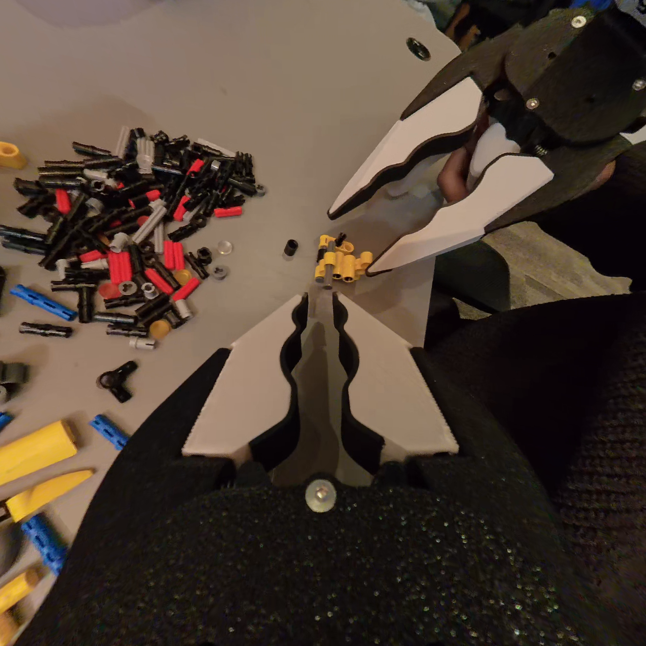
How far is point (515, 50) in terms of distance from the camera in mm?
139

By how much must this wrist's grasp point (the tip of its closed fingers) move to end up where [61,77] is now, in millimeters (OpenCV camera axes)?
(-149, -125, 1)

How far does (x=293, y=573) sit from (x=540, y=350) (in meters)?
0.219

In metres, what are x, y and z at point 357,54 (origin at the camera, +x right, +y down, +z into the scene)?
(0.034, -0.265, 0.268)

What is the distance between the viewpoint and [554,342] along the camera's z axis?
7.54 inches

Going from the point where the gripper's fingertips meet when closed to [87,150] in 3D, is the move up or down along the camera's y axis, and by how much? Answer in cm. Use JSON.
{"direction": "up", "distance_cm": 7.6}

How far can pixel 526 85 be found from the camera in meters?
0.137

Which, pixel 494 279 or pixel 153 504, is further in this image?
pixel 494 279

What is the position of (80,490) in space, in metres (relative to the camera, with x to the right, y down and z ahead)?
(-0.097, 0.067, 0.108)

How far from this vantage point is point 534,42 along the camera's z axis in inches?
5.41

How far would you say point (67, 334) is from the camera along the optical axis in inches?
4.64

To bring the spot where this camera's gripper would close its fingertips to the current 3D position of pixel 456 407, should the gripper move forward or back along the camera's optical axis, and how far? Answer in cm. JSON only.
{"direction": "back", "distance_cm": 7.8}

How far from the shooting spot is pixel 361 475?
0.493 ft

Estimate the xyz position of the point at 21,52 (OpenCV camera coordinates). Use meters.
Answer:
(-0.167, -0.150, 0.150)

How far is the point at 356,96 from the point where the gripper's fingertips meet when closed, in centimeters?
21.7

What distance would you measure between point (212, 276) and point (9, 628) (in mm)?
147

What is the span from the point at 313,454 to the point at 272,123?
228 millimetres

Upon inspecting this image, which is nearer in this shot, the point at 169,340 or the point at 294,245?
the point at 169,340

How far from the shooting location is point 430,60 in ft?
1.047

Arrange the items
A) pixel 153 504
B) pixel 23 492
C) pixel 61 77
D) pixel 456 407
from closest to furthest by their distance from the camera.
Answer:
pixel 153 504, pixel 456 407, pixel 23 492, pixel 61 77

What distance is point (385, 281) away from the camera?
0.647 feet

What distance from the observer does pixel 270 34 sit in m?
0.230

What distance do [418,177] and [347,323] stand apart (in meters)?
0.146

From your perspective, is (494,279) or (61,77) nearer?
(61,77)

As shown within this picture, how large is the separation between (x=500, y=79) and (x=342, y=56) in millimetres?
184

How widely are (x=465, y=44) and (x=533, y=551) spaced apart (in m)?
2.313

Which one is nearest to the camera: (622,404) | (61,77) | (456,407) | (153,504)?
(153,504)
